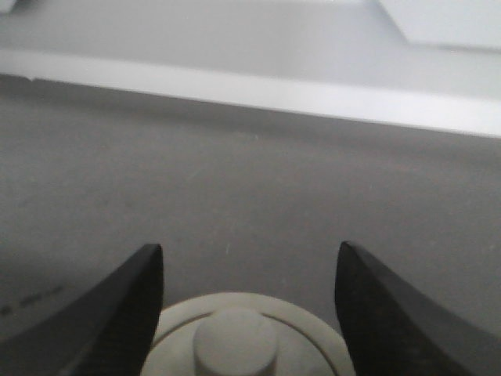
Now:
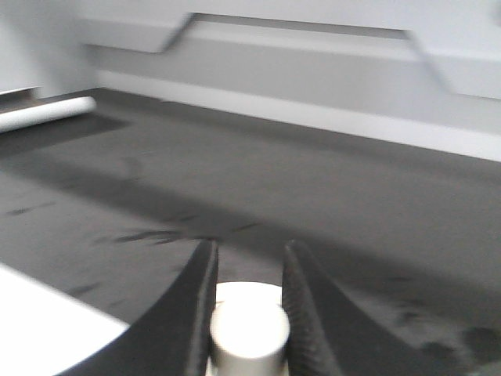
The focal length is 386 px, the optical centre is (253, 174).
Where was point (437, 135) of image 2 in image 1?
[391, 105]
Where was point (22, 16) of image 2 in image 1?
out of view
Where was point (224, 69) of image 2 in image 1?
[103, 30]
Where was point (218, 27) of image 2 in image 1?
out of view
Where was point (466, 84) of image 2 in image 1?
[427, 29]
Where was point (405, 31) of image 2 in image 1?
out of view
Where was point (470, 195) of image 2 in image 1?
[448, 187]
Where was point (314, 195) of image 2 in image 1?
[205, 209]
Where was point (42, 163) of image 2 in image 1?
out of view
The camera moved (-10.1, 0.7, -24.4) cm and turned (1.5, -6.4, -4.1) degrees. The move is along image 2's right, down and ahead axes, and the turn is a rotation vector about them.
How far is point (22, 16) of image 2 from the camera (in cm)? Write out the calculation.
Match in image 1: out of view, so can't triangulate
Depth by eye ≈ 92.0 cm
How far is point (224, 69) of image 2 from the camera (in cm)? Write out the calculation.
Match in image 1: (103, 30)
Lens distortion: small
With the camera's turn undone = (103, 30) rotated by (-1.5, 6.4, 4.1) degrees = (162, 38)
Parallax in x = 162 - 224 = -62 px
Pixels from centre = 162 - 253 = -91 px
Depth = (focal length * move right - pixels from centre * move ahead) / parallax = (386 * (-10.1) - (-91) * (-24.4)) / (-62) = (-3898.6 - 2220.4) / (-62) = -6119 / (-62) = 98.7 cm
